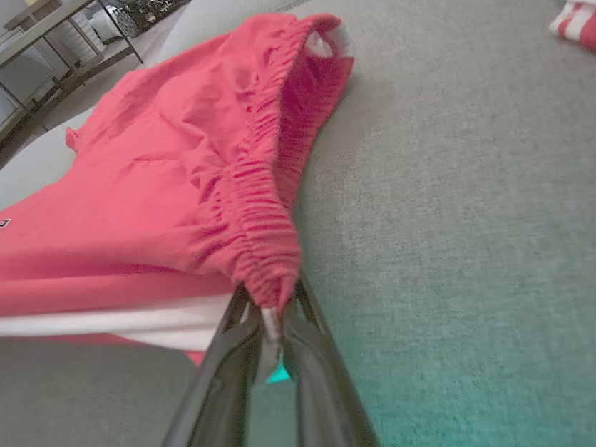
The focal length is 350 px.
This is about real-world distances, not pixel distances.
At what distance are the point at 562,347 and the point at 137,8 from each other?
3.561 metres

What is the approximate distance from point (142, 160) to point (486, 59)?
0.187 meters

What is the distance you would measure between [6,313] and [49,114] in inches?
110.09

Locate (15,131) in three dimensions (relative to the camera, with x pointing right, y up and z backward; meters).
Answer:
(-2.000, 0.660, -2.347)

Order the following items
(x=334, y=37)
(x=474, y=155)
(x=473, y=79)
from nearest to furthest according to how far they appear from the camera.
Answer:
1. (x=474, y=155)
2. (x=473, y=79)
3. (x=334, y=37)

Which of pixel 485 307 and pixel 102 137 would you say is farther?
pixel 102 137

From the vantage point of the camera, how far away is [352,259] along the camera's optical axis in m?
0.144

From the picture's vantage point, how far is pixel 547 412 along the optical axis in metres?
0.099

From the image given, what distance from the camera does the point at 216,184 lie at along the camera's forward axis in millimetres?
141

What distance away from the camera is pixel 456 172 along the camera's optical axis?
14.9 cm

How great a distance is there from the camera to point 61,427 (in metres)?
0.158

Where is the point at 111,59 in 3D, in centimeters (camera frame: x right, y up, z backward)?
(-119.4, 105.3, -221.8)

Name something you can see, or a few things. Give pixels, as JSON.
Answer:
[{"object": "elastic waistband", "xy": [269, 300]}]

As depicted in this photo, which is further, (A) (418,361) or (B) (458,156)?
(B) (458,156)

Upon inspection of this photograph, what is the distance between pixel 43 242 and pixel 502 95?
0.710 feet

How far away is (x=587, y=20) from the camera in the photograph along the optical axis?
6.31 inches

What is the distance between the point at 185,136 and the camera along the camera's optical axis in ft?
0.631

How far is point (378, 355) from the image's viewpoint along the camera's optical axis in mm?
122
